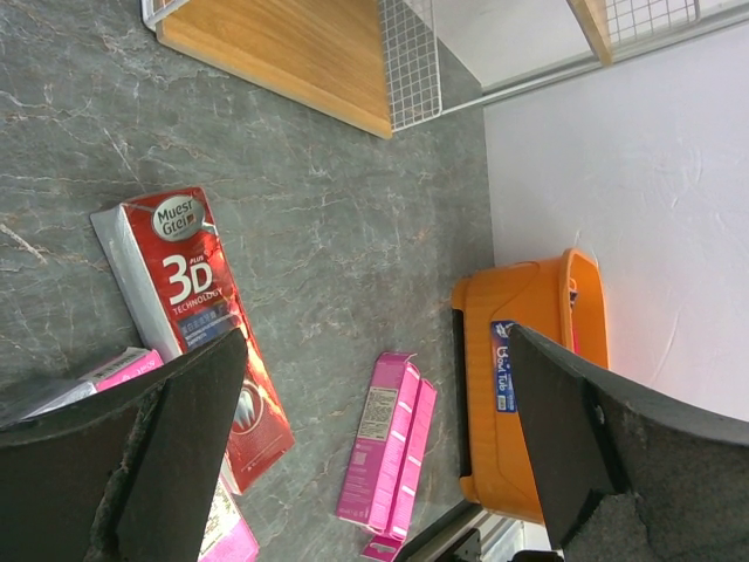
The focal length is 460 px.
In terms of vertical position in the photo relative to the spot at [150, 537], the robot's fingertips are further up.
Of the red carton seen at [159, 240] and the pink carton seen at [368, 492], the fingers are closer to the red carton.
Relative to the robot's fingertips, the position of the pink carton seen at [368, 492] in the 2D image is lower.
